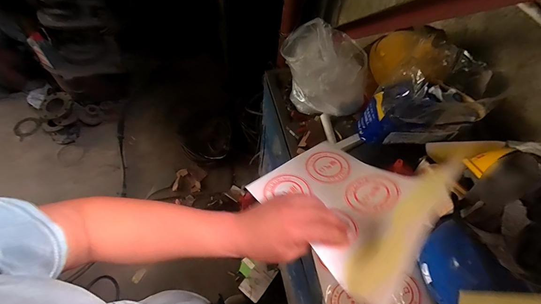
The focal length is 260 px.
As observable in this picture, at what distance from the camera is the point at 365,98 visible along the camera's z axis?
71.3 centimetres

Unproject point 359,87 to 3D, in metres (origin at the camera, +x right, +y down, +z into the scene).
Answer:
(0.230, -0.165, 0.670)

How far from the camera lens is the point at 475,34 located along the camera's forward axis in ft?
2.333

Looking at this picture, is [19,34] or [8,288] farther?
[19,34]

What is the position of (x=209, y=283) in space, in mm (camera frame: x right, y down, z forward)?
(-338, 727, 1440)

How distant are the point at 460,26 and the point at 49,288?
40.04 inches

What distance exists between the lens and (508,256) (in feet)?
1.479

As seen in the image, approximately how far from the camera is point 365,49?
29.93 inches

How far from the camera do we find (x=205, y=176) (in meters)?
1.717

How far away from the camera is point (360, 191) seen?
0.462 m

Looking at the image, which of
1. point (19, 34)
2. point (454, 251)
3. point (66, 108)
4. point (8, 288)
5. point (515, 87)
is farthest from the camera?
point (19, 34)

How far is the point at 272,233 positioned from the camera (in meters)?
0.347

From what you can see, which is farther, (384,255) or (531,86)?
(531,86)

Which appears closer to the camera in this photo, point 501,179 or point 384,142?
point 501,179

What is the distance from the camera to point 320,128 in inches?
29.91

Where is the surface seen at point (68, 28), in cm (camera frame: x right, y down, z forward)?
(-119.4, -73.2, 154.0)

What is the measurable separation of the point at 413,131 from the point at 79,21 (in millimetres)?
1810

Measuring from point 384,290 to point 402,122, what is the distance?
38.4cm

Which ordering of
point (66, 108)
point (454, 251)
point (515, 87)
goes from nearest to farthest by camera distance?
point (454, 251), point (515, 87), point (66, 108)

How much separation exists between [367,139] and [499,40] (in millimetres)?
406

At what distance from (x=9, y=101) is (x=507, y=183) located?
9.410 ft

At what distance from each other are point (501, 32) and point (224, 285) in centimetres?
153.4

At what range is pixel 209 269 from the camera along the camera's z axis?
146.2 cm
